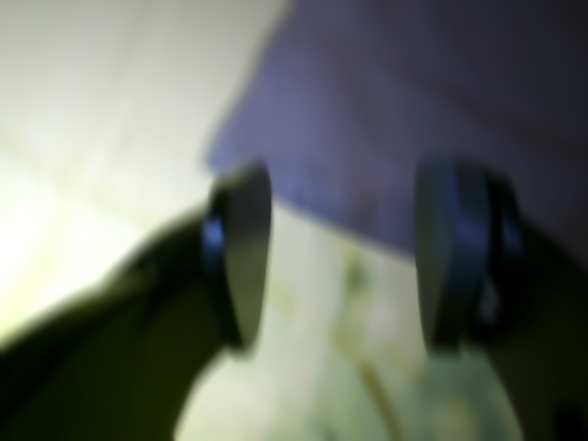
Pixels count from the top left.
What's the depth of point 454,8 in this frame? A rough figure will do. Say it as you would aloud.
Twenty-one centimetres.
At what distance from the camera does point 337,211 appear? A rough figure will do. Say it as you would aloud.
Twenty-three centimetres.
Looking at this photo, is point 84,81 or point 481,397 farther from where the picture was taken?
Point 84,81.
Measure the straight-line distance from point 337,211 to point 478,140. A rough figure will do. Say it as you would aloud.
Eight centimetres.
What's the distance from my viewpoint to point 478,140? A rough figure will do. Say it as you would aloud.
Twenty centimetres.
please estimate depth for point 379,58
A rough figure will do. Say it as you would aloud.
Twenty-two centimetres.
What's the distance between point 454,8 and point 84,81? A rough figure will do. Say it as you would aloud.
Twenty-two centimetres.
